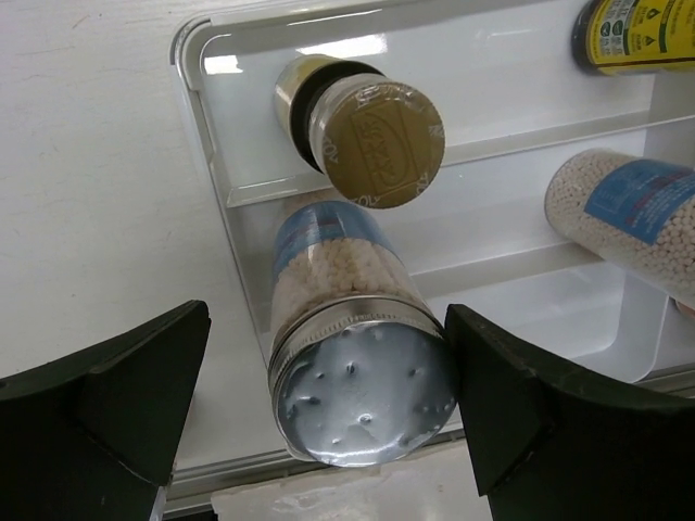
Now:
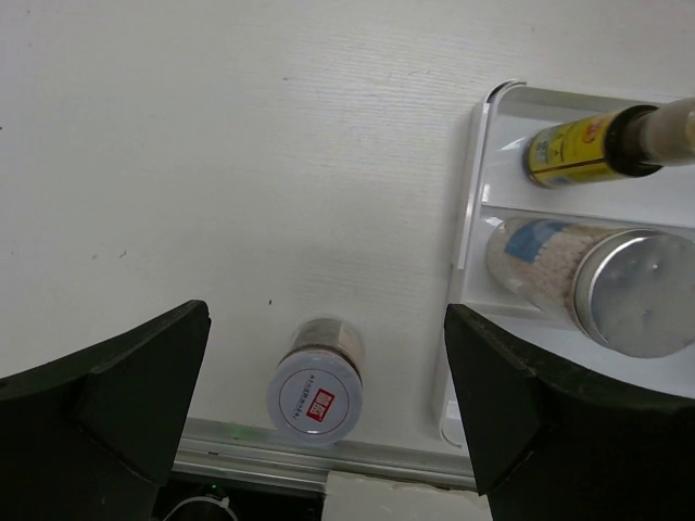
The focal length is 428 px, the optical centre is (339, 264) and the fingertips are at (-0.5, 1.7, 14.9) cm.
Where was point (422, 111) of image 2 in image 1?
[123, 78]
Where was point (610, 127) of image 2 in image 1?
[293, 108]
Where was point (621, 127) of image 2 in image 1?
[303, 109]
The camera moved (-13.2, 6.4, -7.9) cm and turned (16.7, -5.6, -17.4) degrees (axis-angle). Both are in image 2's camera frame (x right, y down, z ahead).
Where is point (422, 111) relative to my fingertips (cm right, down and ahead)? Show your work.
Match in image 1: (123, 78)
Lens distortion: small
With the camera's turn undone = (123, 78) rotated by (-16.7, 5.6, 17.4) degrees = (229, 173)
Disparity in x = 229 - 422 = -193 px
Pixels from centre = 229 - 339 = -110 px
Depth = (focal length * move right - pixels from centre * move ahead) / disparity = (428 * (-13.2) - (-110) * (-7.9)) / (-193) = (-5649.6 - 869) / (-193) = -6518.6 / (-193) = 33.8 cm
Right of the camera = (x - centre x) * depth / focal length = (422 - 339) * 33.8 / 428 = 6.6 cm
Down from the camera = (y - centre y) * depth / focal length = (111 - 264) * 33.8 / 428 = -12.1 cm
Offset = (right, down, depth) - fingertips = (6.6, -12.1, 33.8) - (-0.5, 1.7, 14.9) = (7.1, -13.8, 18.9) cm
Would closing now pinch that exact spot? no
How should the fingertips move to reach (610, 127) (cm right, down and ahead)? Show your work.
Match in image 1: (293, 108)
Lens distortion: small
With the camera's turn undone = (293, 108) rotated by (-16.7, 5.6, 17.4) degrees = (364, 238)
Disparity in x = 364 - 610 = -246 px
Pixels from centre = 364 - 339 = 25 px
Depth = (focal length * move right - pixels from centre * move ahead) / disparity = (428 * (-13.2) - 25 * (-7.9)) / (-246) = (-5649.6 - (-197.5)) / (-246) = -5452.1 / (-246) = 22.2 cm
Right of the camera ~ 14.3 cm
Down from the camera ~ -7.2 cm
Offset = (right, down, depth) - fingertips = (14.3, -7.2, 22.2) - (-0.5, 1.7, 14.9) = (14.8, -8.9, 7.3) cm
Would closing now pinch that exact spot? no
